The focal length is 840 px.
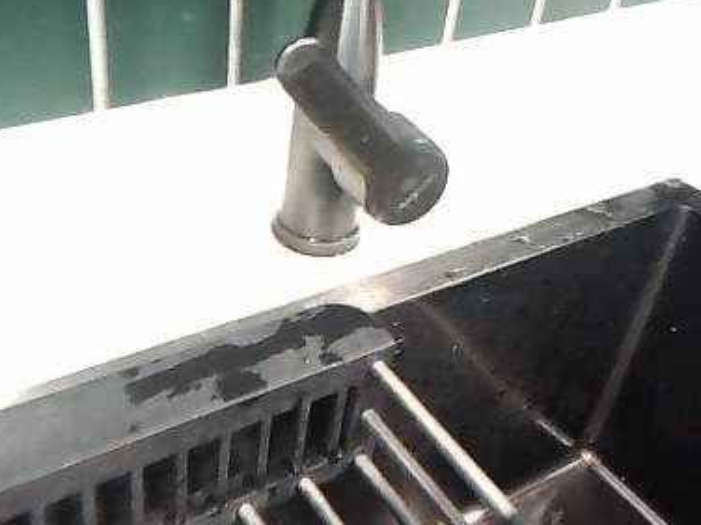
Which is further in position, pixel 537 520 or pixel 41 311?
pixel 537 520

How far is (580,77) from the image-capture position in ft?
2.073

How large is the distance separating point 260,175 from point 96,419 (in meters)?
0.200

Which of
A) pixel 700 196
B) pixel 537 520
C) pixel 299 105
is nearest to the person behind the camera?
pixel 299 105

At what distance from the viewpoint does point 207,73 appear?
17.57 inches

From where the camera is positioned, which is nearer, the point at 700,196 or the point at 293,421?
the point at 293,421

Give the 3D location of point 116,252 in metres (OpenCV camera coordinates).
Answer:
(-0.120, -0.005, 0.424)

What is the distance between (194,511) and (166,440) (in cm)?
5.8

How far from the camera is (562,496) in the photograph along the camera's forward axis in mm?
588

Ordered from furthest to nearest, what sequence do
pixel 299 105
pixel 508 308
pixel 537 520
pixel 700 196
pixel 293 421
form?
pixel 537 520 > pixel 700 196 > pixel 508 308 > pixel 293 421 > pixel 299 105

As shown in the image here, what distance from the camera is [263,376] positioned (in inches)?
14.02

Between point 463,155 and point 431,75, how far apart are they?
0.183ft

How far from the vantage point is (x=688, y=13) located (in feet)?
2.184

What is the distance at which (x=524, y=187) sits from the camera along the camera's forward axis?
53.2 cm

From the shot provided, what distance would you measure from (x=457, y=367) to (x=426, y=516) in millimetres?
96

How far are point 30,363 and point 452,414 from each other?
0.245 metres

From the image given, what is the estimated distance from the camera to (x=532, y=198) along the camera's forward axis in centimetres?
52.2

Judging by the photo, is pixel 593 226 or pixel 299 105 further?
pixel 593 226

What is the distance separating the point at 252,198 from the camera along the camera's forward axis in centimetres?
47.3

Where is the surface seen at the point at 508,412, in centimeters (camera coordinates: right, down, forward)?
(9.5, 9.1, 53.2)

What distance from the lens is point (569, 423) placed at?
58.8cm

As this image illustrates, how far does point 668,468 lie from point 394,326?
0.831ft

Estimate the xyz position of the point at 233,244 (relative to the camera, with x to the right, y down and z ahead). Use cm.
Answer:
(-6.1, -0.9, 43.9)
